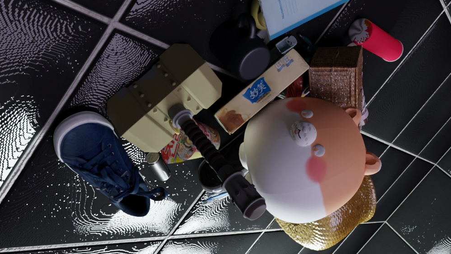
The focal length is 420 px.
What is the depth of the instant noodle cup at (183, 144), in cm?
88.2
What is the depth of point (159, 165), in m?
0.890
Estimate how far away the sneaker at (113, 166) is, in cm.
76.8
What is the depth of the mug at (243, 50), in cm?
78.9
